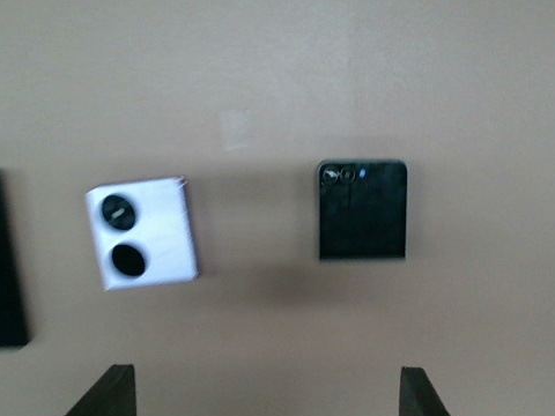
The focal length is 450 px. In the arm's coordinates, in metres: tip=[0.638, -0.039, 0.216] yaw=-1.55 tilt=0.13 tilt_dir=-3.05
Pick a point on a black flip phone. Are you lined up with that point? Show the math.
Black flip phone: pixel (361, 191)
Spot straight below the gripper: (282, 224)
Error right in the picture ≈ 0.065 m
Error up in the picture ≈ 0.031 m
Picture right, in the arm's axes = (cos(yaw), sin(yaw)) = (cos(-1.55), sin(-1.55)) = (0.021, -1.000)
Picture up, in the arm's axes = (-sin(yaw), cos(yaw)) = (1.000, 0.021)
Move = error right * picture right + error up * picture up = 0.065 * (0.021, -1.000) + 0.031 * (1.000, 0.021) = (0.032, -0.064) m
Goal = tip + move = (0.638, -0.039) + (0.032, -0.064) = (0.670, -0.103) m
Distance to move = sqrt(0.032^2 + (-0.064)^2) = 0.072 m
Lined up (within 0.02 m)? 0.072 >= 0.02, so no
